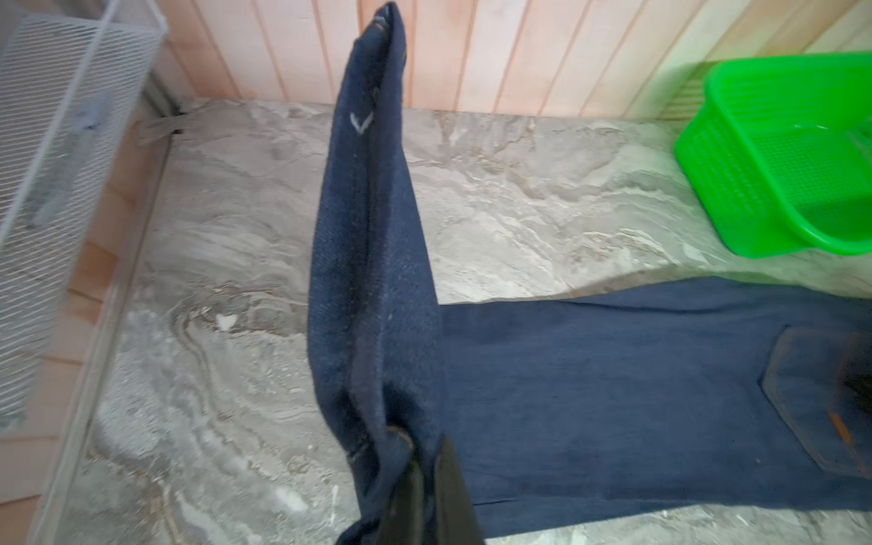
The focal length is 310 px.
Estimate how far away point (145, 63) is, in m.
0.26
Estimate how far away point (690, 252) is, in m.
0.41
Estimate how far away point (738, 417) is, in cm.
33.8
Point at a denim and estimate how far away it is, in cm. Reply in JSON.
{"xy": [601, 405], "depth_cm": 33.1}
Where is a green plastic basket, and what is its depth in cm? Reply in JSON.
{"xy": [773, 150], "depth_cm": 48.5}
